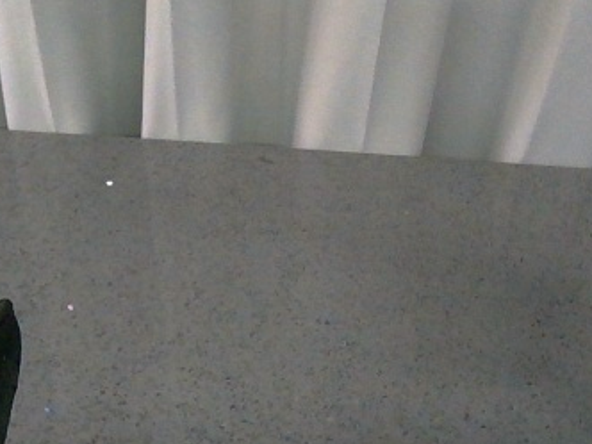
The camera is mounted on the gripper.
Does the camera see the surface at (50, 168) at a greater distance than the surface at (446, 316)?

yes

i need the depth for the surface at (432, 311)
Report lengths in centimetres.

50.7 cm

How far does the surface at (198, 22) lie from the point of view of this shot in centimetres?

60.1 cm

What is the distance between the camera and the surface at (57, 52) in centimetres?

62.4 cm

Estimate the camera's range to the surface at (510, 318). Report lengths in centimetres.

50.6 cm

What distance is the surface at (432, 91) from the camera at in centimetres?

65.2 cm

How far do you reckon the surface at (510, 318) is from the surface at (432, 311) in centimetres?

5.3 cm

